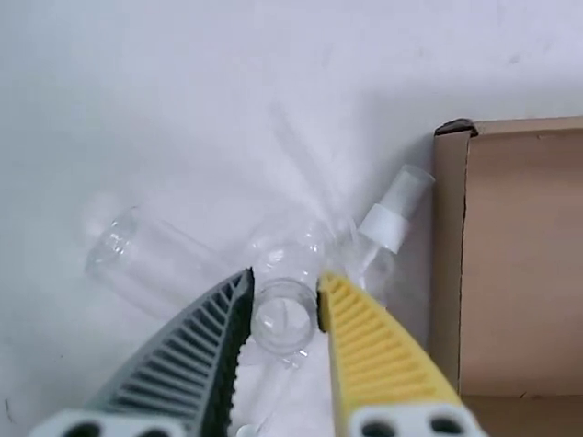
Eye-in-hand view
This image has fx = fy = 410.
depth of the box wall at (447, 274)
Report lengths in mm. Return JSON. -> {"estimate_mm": 184}
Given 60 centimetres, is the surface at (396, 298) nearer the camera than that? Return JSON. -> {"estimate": true}
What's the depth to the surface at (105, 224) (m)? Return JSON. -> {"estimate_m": 0.219}
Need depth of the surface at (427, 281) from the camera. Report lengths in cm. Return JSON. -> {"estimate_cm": 22.0}
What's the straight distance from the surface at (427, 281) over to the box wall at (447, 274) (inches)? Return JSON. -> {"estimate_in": 1.5}
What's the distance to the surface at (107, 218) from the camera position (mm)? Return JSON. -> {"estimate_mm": 219}
